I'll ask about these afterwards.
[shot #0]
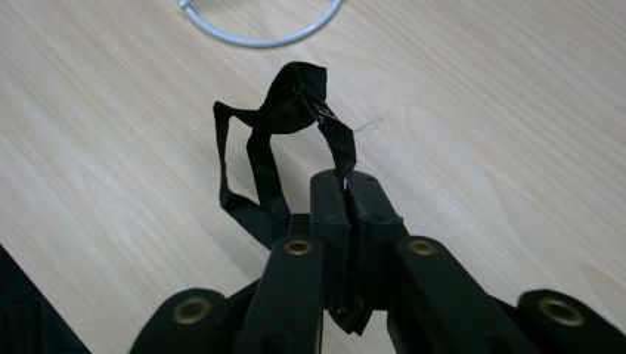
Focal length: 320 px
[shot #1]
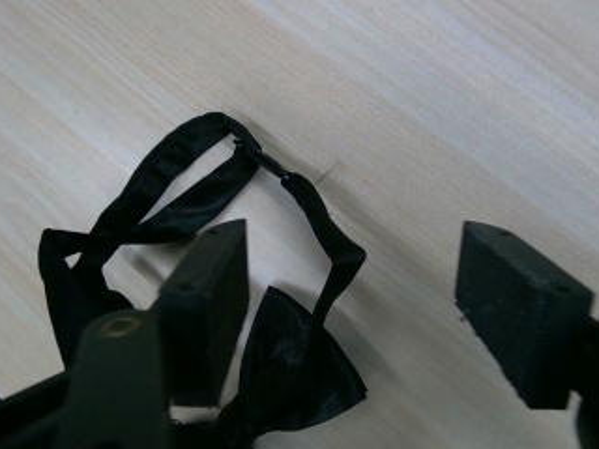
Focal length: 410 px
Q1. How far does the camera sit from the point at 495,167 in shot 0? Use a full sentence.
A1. The camera sees the point at 495,167 in shot 0 at a depth of 22.6 cm.

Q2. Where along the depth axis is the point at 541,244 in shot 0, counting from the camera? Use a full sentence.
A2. From where the picture was taken, the point at 541,244 in shot 0 is about 21.5 cm away.

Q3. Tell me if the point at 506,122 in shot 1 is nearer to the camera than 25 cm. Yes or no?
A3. yes

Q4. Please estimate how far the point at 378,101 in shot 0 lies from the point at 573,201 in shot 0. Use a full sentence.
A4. Measured point to point, the point at 378,101 in shot 0 and the point at 573,201 in shot 0 are 15.3 cm apart.

